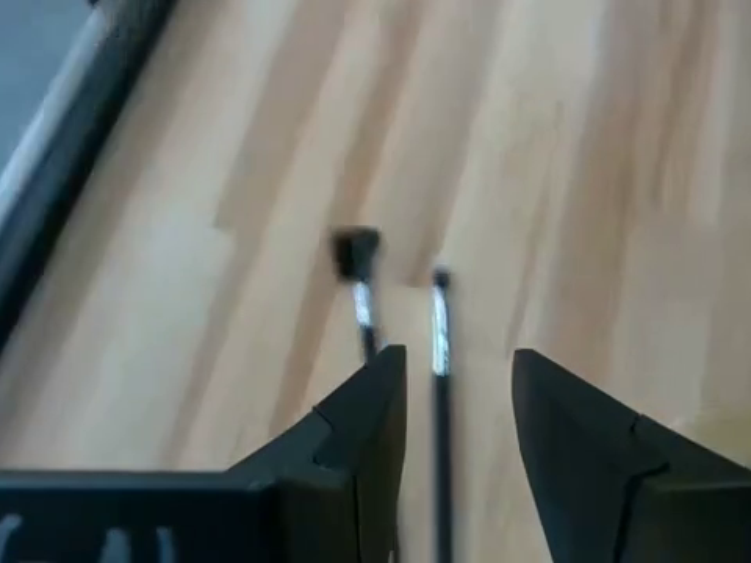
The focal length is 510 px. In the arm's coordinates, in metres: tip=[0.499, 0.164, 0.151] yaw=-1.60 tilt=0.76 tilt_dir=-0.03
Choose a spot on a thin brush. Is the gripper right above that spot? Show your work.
Thin brush: at (438, 319)
Going straight down, the gripper lands at: (451, 439)
Error right in the image: about -0.004 m
Error up in the image: about 0.051 m
Image right, in the arm's axes = (cos(yaw), sin(yaw)) = (cos(-1.60), sin(-1.60)) = (-0.029, -1.000)
Image up, in the arm's axes = (-sin(yaw), cos(yaw)) = (1.000, -0.029)
Move = error right * image right + error up * image up = -0.004 * (-0.029, -1.000) + 0.051 * (1.000, -0.029) = (0.051, 0.003) m
New position = tip + move = (0.499, 0.164) + (0.051, 0.003) = (0.550, 0.167) m
Distance to move = sqrt(0.051^2 + 0.003^2) = 0.051 m
Lined up (within 0.02 m)? 0.051 >= 0.02, so no
